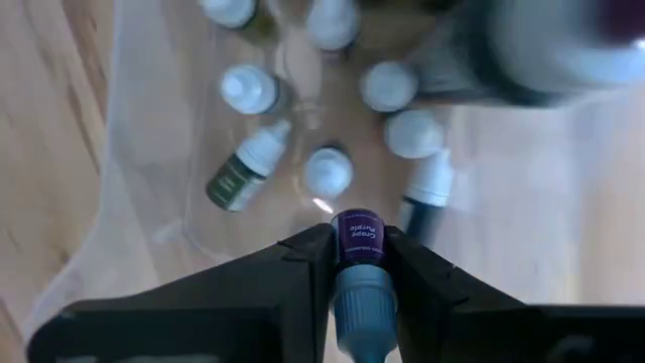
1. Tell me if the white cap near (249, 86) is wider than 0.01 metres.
Yes.
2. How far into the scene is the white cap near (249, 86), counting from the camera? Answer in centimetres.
11.9 centimetres.
